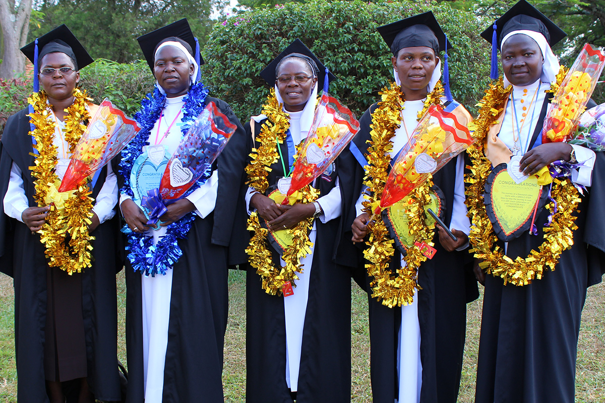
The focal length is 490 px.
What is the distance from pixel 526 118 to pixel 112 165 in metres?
2.84

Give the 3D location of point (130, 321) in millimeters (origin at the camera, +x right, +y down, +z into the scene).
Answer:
(-1185, 827, 3402)

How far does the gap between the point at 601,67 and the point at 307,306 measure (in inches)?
90.4

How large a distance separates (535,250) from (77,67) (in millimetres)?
3388

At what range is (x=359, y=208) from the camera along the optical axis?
3.38m

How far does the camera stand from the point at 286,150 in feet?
11.4

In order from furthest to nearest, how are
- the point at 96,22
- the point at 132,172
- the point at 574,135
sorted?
the point at 96,22, the point at 132,172, the point at 574,135

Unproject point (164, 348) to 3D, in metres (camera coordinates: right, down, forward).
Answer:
(-0.92, 0.98, 3.31)

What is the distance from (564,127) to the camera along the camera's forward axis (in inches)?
111

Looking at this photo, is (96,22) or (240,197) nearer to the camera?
(240,197)

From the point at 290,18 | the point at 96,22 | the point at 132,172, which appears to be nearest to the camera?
the point at 132,172

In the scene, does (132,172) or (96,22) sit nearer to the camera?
(132,172)

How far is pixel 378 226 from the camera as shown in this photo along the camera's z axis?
125 inches

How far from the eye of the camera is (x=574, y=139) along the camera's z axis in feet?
9.37

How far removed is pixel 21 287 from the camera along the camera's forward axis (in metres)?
3.41

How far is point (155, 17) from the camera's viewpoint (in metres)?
23.6

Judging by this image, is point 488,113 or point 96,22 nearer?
point 488,113

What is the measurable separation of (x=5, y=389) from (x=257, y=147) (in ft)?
10.2

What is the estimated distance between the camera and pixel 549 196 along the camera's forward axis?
9.34ft

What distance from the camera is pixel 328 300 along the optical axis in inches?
133

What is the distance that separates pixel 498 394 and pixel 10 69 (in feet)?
51.6

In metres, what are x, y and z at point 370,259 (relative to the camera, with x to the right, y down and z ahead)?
(0.44, 0.37, 3.16)

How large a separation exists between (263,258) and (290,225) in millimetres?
300
